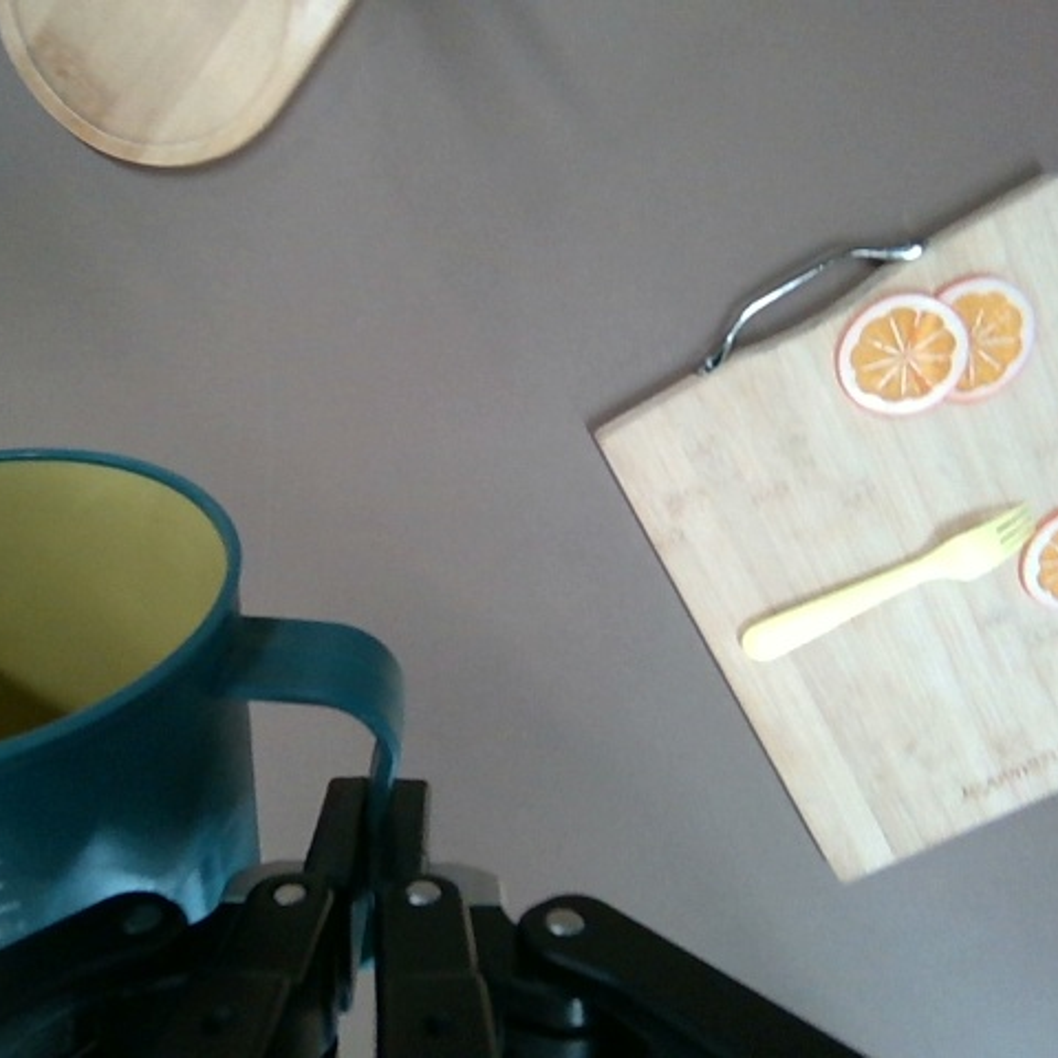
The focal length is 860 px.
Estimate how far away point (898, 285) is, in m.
0.40
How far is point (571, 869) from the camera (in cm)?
53.7
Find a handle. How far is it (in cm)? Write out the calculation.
Location: (787, 629)
Edge pixels: (746, 649), (922, 562)
Apparent size = sqrt((922 - 746)^2 + (649 - 562)^2) = 196 px
Actual size: about 10.0 cm
Distance from the camera = focal length * actual size / apparent size = 860 * 10.0 / 196 = 43.9 cm
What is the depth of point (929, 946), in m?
0.56
